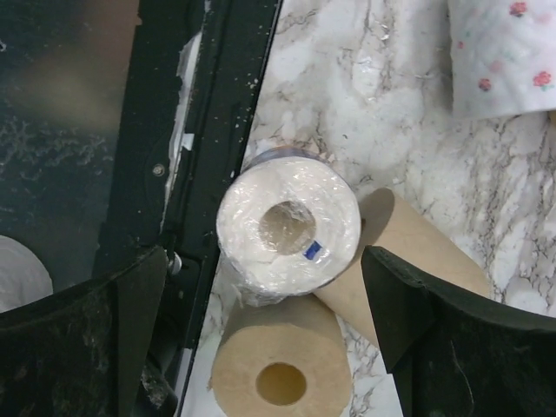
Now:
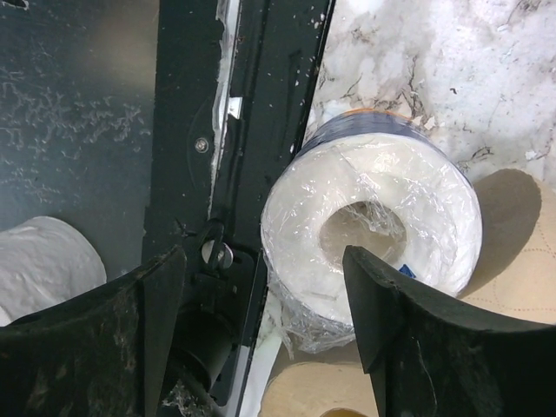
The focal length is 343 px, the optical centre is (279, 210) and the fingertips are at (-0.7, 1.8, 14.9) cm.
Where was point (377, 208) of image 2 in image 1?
[296, 203]
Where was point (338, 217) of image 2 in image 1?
[272, 210]
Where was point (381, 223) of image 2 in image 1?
[299, 213]
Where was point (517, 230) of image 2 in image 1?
[382, 222]
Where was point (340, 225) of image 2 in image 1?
[273, 215]
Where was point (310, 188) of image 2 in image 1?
[252, 193]
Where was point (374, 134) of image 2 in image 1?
[293, 156]
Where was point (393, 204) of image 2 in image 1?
[307, 200]
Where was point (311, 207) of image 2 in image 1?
[253, 205]
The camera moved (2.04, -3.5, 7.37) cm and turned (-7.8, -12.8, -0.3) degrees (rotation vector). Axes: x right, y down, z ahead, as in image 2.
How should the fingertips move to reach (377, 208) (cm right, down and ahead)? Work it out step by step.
Match in image 1: (296, 203)
Lens distortion: small
Corrected for the turn = (296, 203) rotated by (7.8, 12.8, 0.3) degrees = (376, 155)
Parallax in y = 155 - 208 = -53 px
Pixels from centre = 155 - 210 = -55 px
Depth = (focal length * move down - pixels from centre * move ahead) / parallax = (343 * (-3.5) - (-55) * 7.37) / (-53) = (-1200.5 - (-405.35)) / (-53) = -795.15 / (-53) = 15.0 cm
Right of the camera = (x - centre x) * depth / focal length = (377 - 279) * 15.0 / 343 = 4.3 cm
Down from the camera = (y - centre y) * depth / focal length = (208 - 210) * 15.0 / 343 = -0.1 cm
From the fingertips = (right, down, depth) - fingertips = (4.3, -0.1, 15.0) - (-0.7, 1.8, 14.9) = (5.0, -1.9, 0.1) cm
Between the fingers? maybe
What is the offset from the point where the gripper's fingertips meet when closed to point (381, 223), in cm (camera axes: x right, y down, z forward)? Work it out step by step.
Match in image 1: (299, 213)
Lens distortion: small
Corrected for the turn = (299, 213) rotated by (7.8, 12.8, 0.3) degrees = (379, 165)
Parallax in y = 165 - 223 = -58 px
Pixels from centre = 165 - 210 = -45 px
Depth = (focal length * move down - pixels from centre * move ahead) / parallax = (343 * (-3.5) - (-45) * 7.37) / (-58) = (-1200.5 - (-331.65)) / (-58) = -868.85 / (-58) = 15.0 cm
Right of the camera = (x - centre x) * depth / focal length = (381 - 279) * 15.0 / 343 = 4.5 cm
Down from the camera = (y - centre y) * depth / focal length = (223 - 210) * 15.0 / 343 = 0.6 cm
From the fingertips = (right, down, depth) - fingertips = (4.5, 0.6, 15.0) - (-0.7, 1.8, 14.9) = (5.2, -1.2, 0.1) cm
Between the fingers? no
